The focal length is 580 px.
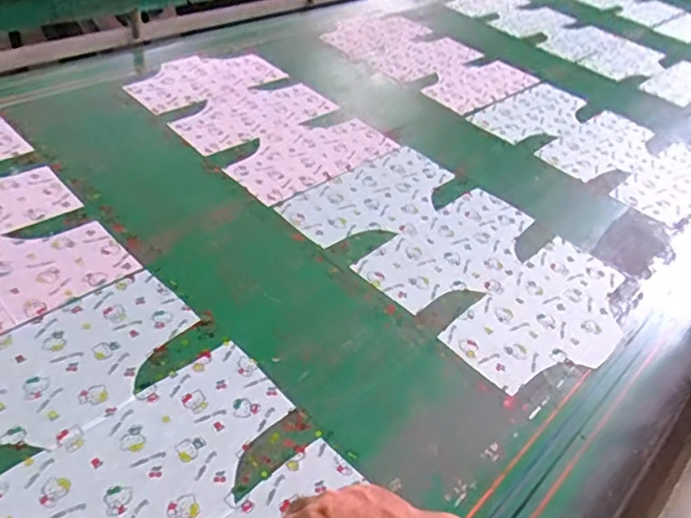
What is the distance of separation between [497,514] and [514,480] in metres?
0.041

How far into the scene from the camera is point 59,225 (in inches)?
32.80

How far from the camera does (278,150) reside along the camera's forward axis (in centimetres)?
106.8

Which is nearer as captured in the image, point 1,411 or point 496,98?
point 1,411

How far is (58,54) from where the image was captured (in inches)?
49.71

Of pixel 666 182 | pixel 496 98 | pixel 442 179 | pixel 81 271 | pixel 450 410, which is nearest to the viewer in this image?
pixel 450 410

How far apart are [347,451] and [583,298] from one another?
1.437 feet

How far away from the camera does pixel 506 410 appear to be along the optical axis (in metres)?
0.685

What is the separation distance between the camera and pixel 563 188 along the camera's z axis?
1.140 m

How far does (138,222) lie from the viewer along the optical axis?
0.855 meters

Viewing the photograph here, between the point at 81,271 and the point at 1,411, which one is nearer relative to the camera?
the point at 1,411

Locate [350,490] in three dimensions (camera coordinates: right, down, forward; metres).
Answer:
(0.004, 0.196, 0.493)

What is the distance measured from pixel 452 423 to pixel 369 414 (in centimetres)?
9.4

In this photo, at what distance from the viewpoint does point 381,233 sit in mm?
911

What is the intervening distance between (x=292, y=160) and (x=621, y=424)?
66.5cm

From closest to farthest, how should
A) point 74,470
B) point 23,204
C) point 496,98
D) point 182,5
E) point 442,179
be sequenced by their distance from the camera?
point 74,470, point 23,204, point 442,179, point 496,98, point 182,5

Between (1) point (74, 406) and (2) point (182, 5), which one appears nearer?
(1) point (74, 406)

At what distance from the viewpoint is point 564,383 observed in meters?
0.731

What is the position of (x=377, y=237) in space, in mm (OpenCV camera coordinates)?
(50, -33, 900)

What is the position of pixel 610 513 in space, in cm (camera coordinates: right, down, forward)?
(28.3, 27.2, 62.2)

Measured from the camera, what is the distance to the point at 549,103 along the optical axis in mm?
1414

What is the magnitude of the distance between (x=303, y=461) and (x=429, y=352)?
0.736ft

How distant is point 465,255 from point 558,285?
5.64 inches
